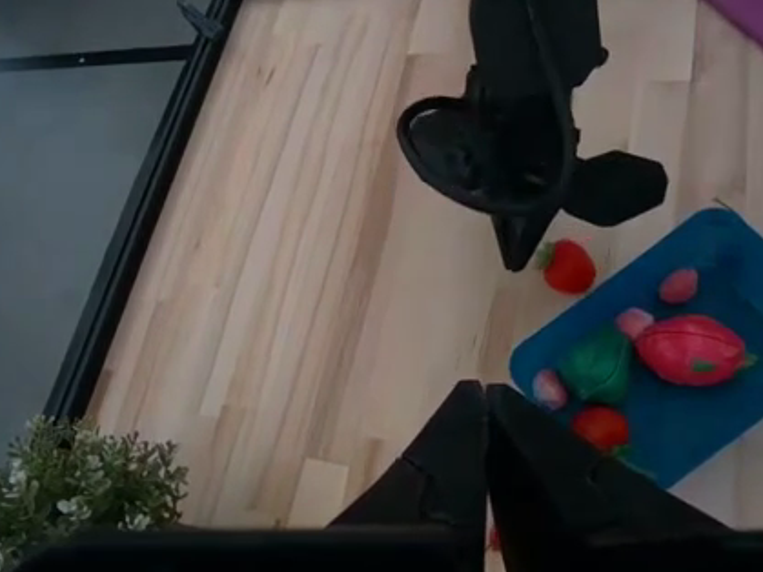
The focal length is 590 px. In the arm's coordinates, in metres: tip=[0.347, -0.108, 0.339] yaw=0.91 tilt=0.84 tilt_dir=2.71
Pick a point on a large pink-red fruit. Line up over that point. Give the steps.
Large pink-red fruit: at (694, 348)
Where the gripper would land: (565, 553)
Gap right in the picture ~ 0.098 m
Gap up in the picture ~ 0.120 m
Picture right, in the arm's axes = (cos(yaw), sin(yaw)) = (cos(0.91), sin(0.91)) = (0.614, 0.790)
Picture up, in the arm's axes = (-sin(yaw), cos(yaw)) = (-0.790, 0.614)
Move = gap right * picture right + gap up * picture up = 0.098 * (0.614, 0.790) + 0.120 * (-0.790, 0.614) = (-0.035, 0.151) m
Target = tip + move = (0.347, -0.108) + (-0.035, 0.151) = (0.312, 0.043) m
Length of the move = sqrt((-0.035)**2 + 0.151**2) = 0.155 m
Lined up before the move (within 0.02 m)? 0.155 >= 0.02, so no
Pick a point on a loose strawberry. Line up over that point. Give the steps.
Loose strawberry: at (565, 266)
Where the gripper would land: (565, 553)
Gap right in the picture ~ 0.021 m
Gap up in the picture ~ 0.206 m
Picture right, in the arm's axes = (cos(yaw), sin(yaw)) = (cos(0.91), sin(0.91)) = (0.614, 0.790)
Picture up, in the arm's axes = (-sin(yaw), cos(yaw)) = (-0.790, 0.614)
Move = gap right * picture right + gap up * picture up = 0.021 * (0.614, 0.790) + 0.206 * (-0.790, 0.614) = (-0.150, 0.143) m
Target = tip + move = (0.347, -0.108) + (-0.150, 0.143) = (0.197, 0.035) m
Length of the move = sqrt((-0.150)**2 + 0.143**2) = 0.207 m
Lined up before the move (within 0.02 m)? 0.207 >= 0.02, so no
